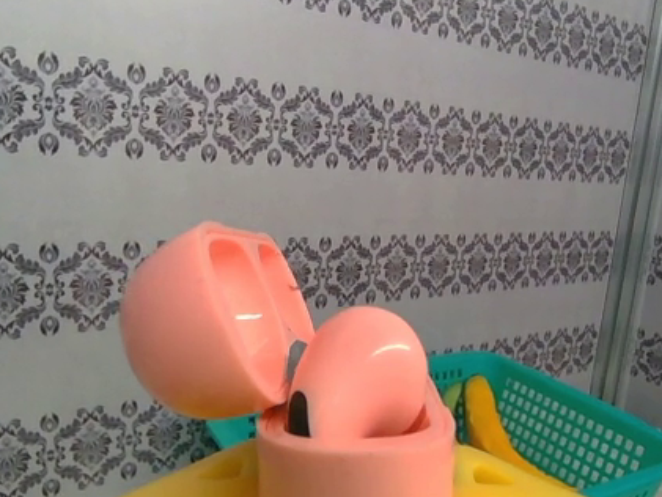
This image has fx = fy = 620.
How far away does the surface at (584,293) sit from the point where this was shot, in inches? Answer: 32.6
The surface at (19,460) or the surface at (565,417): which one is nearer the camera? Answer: surface at (19,460)
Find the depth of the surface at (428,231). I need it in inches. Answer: 25.8
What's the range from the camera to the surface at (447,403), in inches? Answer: 23.6
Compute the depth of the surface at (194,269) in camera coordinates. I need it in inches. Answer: 2.3
